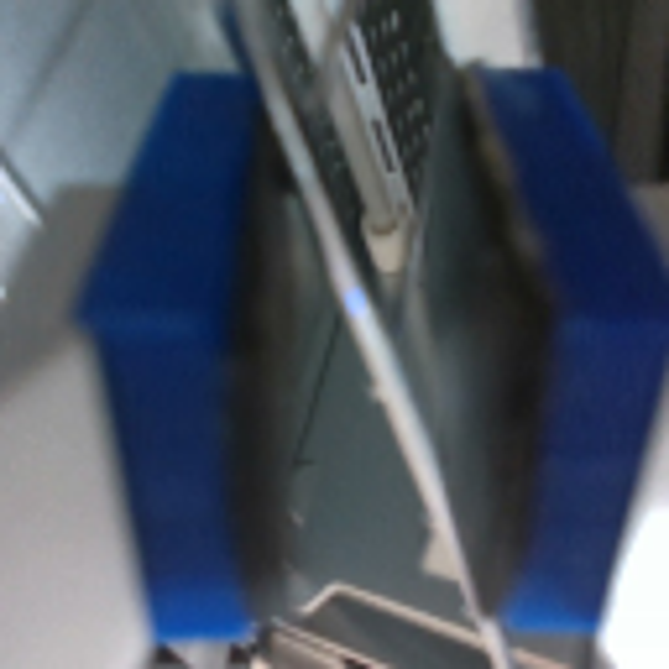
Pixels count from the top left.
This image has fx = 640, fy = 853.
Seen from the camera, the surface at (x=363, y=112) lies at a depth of seventeen centimetres.
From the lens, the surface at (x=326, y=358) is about twenty centimetres away.
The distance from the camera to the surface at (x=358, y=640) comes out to sixteen centimetres.
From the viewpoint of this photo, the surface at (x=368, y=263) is twenty-one centimetres away.
